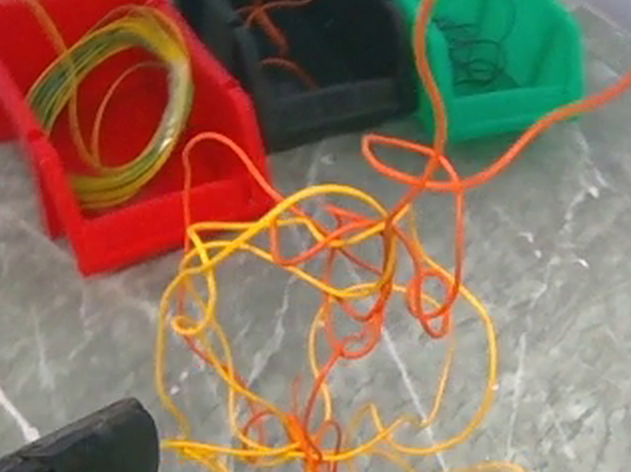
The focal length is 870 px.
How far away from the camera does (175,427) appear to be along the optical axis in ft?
1.50

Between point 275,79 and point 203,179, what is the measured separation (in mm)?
130

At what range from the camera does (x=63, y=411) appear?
18.00 inches

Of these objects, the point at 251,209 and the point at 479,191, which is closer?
the point at 251,209

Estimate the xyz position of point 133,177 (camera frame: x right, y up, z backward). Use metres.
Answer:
(-0.103, 0.033, -0.528)

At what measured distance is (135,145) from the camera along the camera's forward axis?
0.59 metres

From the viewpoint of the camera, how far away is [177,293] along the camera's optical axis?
51.7cm

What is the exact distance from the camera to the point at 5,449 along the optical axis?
441 millimetres

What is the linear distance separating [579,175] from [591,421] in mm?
217

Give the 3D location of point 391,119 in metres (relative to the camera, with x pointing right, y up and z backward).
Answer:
(0.056, 0.083, -0.629)

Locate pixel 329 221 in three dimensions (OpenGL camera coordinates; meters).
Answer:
(0.011, 0.009, -0.569)

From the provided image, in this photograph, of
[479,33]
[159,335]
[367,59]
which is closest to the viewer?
[159,335]

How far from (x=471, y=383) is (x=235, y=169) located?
0.19m

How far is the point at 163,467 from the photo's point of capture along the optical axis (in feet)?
1.44

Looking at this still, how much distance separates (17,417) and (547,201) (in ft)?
1.22

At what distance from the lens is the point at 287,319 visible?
511 mm

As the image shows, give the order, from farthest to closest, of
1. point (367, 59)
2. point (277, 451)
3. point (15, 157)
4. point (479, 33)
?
1. point (479, 33)
2. point (367, 59)
3. point (15, 157)
4. point (277, 451)

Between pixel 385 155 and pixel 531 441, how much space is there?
0.24 m

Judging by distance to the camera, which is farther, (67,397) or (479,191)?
(479,191)

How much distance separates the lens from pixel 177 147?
57.9 centimetres

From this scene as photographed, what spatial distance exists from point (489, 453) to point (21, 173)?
334 mm

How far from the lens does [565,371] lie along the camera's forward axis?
0.50 m

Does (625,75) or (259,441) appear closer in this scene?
(259,441)
